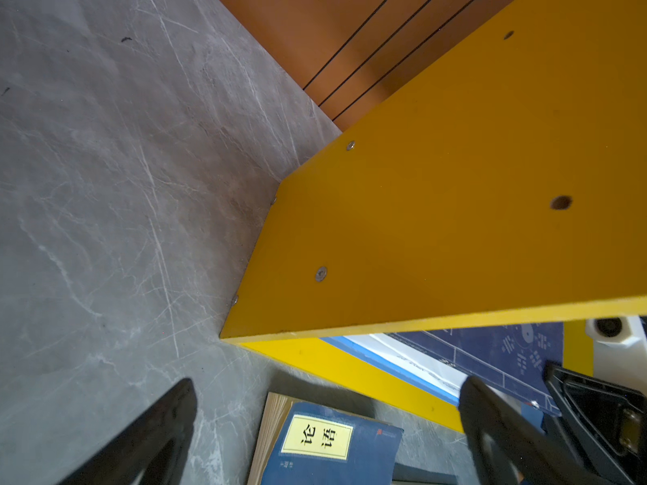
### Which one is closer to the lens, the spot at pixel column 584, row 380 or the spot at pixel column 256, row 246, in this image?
The spot at pixel column 584, row 380.

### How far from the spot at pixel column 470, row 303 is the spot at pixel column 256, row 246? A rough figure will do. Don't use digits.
Twenty-five centimetres.

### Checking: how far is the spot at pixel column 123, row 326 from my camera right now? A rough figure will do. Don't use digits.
Twenty-two centimetres.

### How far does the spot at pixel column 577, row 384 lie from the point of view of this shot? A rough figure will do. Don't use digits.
Twenty-one centimetres.

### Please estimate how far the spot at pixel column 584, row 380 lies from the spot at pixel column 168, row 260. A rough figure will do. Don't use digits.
Thirty-six centimetres.

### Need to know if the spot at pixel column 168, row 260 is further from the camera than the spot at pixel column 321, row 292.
Yep.

